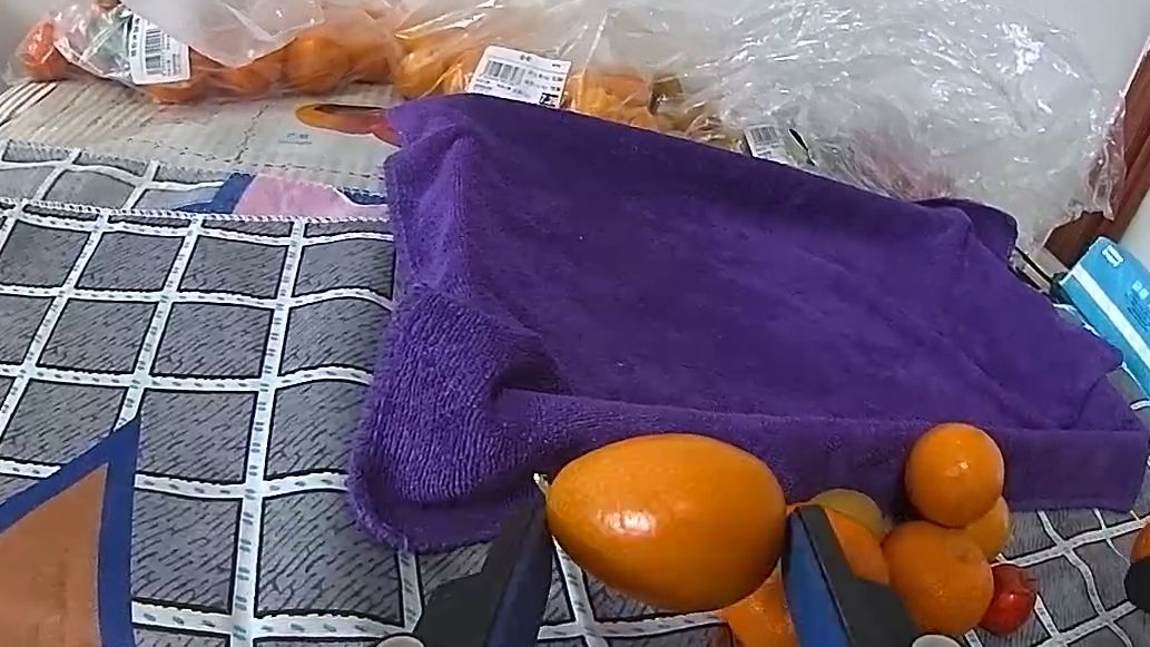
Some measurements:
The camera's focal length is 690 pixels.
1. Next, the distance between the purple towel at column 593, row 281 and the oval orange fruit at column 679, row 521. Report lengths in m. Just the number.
0.169
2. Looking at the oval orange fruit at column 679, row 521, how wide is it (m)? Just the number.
0.040
